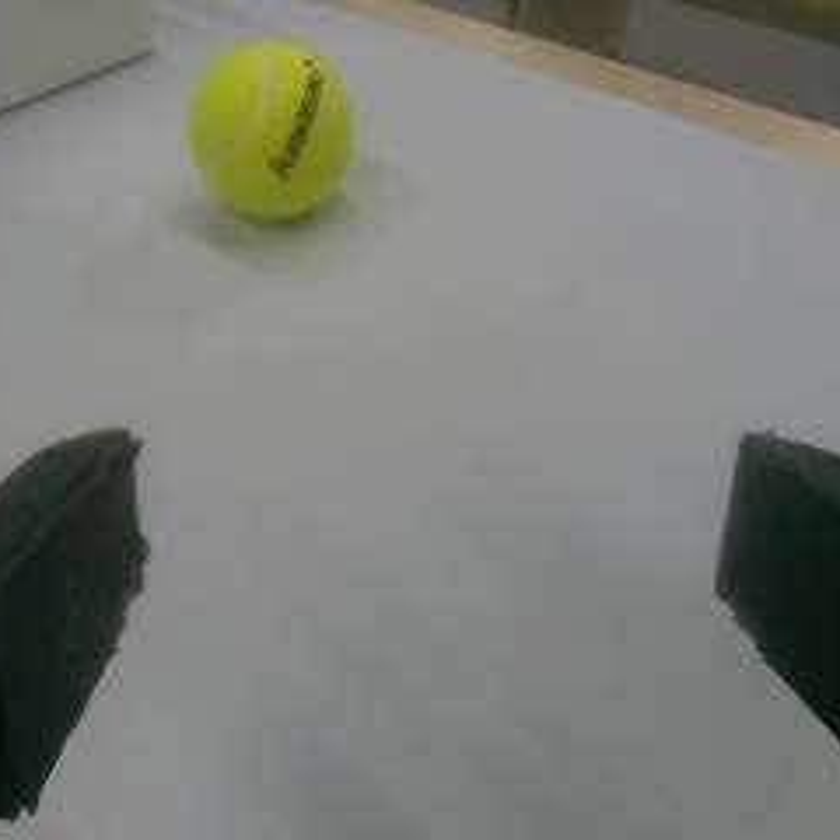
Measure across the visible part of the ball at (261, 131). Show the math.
Real size ≈ 6.2 cm
Opposite edges: (190, 131), (351, 131)
Size in the image = 351 - 190 = 161 px
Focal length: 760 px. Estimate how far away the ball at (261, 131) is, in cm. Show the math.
Distance from the camera = focal length * real size / size in the image = 760 * 6.2 / 161 = 29.3 cm
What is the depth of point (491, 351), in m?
0.270
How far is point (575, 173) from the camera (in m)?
0.354
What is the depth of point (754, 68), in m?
2.035
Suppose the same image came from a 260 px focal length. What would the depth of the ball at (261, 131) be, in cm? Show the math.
Distance from the camera = focal length * real size / size in the image = 260 * 6.2 / 161 = 10.0 cm
